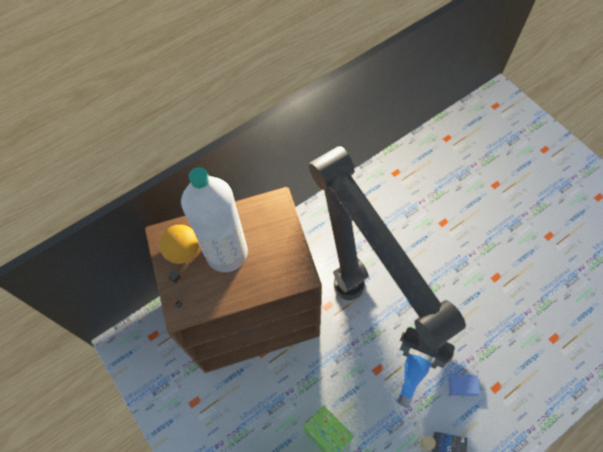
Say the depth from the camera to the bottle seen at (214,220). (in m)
0.91 m.

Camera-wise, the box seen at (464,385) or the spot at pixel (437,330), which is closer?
The spot at pixel (437,330).

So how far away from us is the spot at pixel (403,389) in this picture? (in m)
1.27 m.

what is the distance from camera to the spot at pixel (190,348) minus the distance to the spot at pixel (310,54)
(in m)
-1.64 m.

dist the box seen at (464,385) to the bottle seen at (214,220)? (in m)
0.84 m.

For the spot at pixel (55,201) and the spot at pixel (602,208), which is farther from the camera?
The spot at pixel (55,201).

